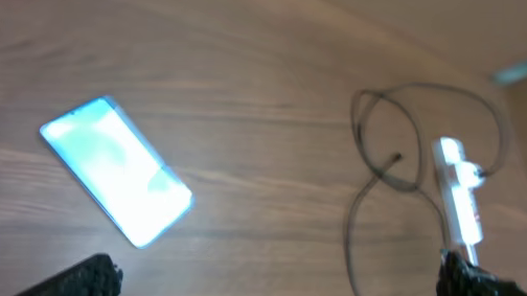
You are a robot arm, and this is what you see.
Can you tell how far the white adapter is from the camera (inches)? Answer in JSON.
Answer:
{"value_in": 25.2}
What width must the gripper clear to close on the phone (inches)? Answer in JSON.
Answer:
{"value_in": 3.2}
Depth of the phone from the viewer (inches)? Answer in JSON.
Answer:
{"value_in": 14.2}
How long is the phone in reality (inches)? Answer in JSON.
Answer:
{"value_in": 6.3}
